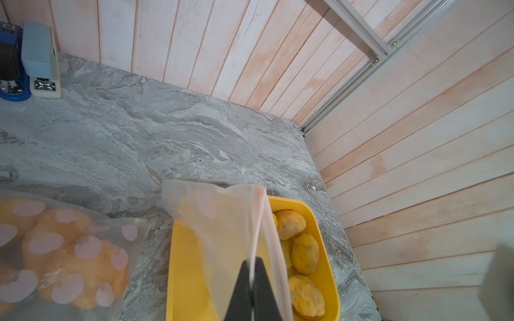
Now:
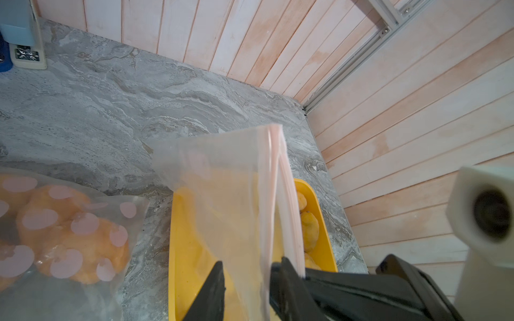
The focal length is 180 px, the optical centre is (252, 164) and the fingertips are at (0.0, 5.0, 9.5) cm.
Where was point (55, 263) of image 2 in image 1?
[57, 288]
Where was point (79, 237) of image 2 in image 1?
[82, 261]
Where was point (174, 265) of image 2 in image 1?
[173, 291]
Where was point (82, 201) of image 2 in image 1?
[86, 224]
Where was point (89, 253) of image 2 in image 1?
[90, 278]
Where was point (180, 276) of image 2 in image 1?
[178, 301]
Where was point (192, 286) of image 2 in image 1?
[189, 311]
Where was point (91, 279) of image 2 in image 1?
[90, 304]
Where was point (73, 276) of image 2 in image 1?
[73, 301]
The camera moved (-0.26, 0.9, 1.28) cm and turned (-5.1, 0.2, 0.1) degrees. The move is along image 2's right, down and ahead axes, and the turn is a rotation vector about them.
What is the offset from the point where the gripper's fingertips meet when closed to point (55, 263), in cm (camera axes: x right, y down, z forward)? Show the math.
Match in image 1: (57, 288)
Lens distortion: small
With the camera's turn undone = (57, 288) rotated by (5.1, -0.2, -0.1) degrees = (66, 266)
Parallax in x = 66 - 55 = 11 px
Pixels from centre = 66 - 252 = -186 px
Depth = (focal length * move right - pixels from centre * move ahead) / parallax = (180 * (-0.26) - (-186) * 1.28) / 11 = (-46.8 - (-238.08)) / 11 = 191.28 / 11 = 17.4 cm
Right of the camera ≈ -19.1 cm
Down from the camera ≈ 9.0 cm
From the fingertips = (right, down, depth) - fingertips = (-19.1, 9.0, 17.4) - (0.0, 5.0, 9.5) = (-19.1, 4.0, 7.9) cm
Between the fingers? no
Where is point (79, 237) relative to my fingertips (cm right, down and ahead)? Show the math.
Match in image 1: (82, 261)
Lens distortion: small
With the camera's turn undone = (82, 261) rotated by (5.1, -0.2, -0.1) degrees = (88, 242)
Parallax in x = 88 - 79 = 9 px, too small to triangulate
Estimated depth ≈ 19.4 cm
Right of the camera ≈ -18.7 cm
Down from the camera ≈ 7.4 cm
From the fingertips = (right, down, depth) - fingertips = (-18.7, 7.4, 19.4) - (0.0, 5.0, 9.5) = (-18.7, 2.4, 9.9) cm
Between the fingers? no
